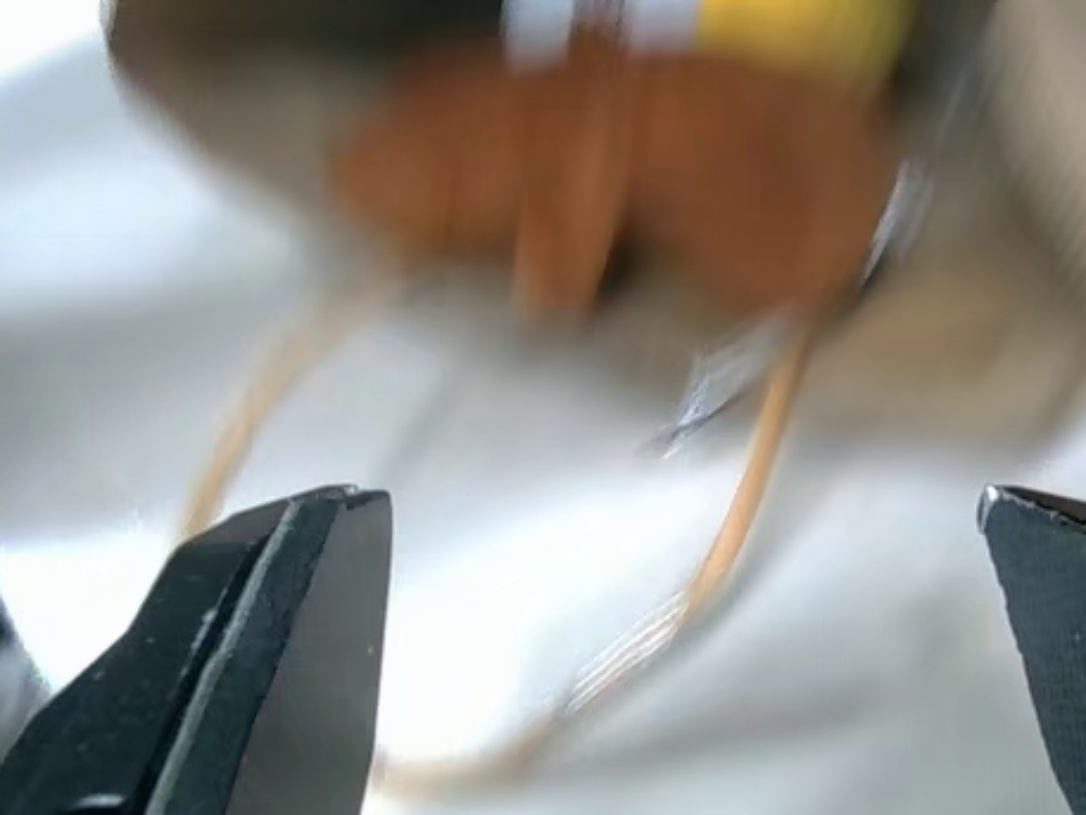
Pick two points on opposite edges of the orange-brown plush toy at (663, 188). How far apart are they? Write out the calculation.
Physical size ≈ 9.2 cm
Opposite edges: (351, 136), (876, 225)
Apparent size = √((876 - 351)² + (225 - 136)²) = 532 px
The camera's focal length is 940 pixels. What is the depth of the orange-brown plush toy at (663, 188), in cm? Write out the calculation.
Distance = focal length × physical size / apparent size = 940 × 9.2 / 532 = 16.3 cm
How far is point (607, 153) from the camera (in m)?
0.167
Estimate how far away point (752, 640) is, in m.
0.148
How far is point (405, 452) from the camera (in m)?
0.185
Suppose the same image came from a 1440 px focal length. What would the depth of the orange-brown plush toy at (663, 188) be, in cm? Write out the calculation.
Distance = focal length × physical size / apparent size = 1440 × 9.2 / 532 = 24.9 cm
